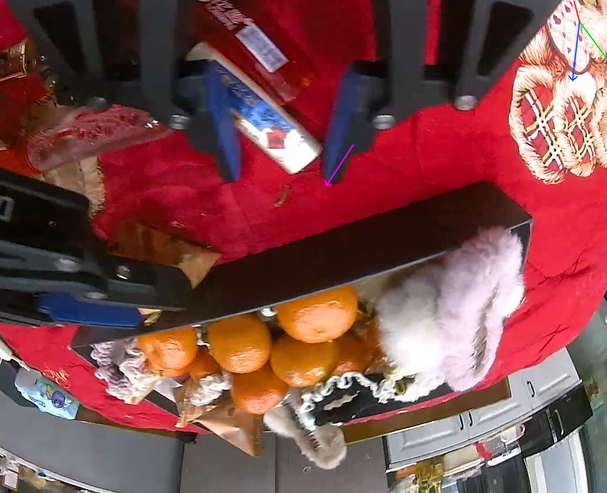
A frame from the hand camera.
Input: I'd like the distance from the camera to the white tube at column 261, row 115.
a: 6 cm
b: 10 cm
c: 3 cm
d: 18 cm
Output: b
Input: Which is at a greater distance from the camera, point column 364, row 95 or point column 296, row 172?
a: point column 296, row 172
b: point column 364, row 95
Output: a
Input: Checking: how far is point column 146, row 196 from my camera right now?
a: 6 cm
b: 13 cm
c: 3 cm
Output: b
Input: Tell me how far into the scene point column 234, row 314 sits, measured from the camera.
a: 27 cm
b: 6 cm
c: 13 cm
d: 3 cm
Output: c
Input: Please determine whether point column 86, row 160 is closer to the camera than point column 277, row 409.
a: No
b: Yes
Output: b
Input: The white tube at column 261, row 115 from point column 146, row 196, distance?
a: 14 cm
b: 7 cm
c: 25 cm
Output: b
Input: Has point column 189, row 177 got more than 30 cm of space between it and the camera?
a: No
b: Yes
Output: a
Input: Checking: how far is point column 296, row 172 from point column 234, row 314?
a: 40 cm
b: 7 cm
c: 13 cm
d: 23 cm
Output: b
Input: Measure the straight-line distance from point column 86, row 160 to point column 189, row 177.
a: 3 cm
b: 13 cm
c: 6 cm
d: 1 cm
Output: c
